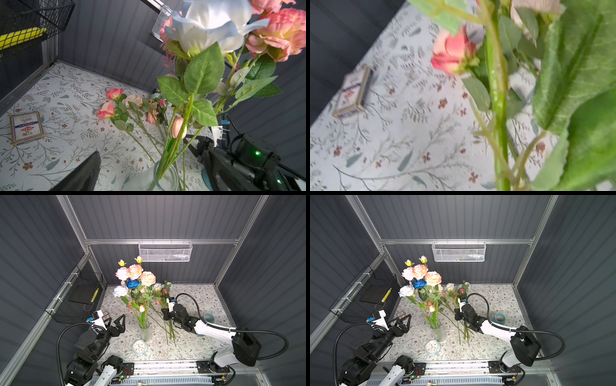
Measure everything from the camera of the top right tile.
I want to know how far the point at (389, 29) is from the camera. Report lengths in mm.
622

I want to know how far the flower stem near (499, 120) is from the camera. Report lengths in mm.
82

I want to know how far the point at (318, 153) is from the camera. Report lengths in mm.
512

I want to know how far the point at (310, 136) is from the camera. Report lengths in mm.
557

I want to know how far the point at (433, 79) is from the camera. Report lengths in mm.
451

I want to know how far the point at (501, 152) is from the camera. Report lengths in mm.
84

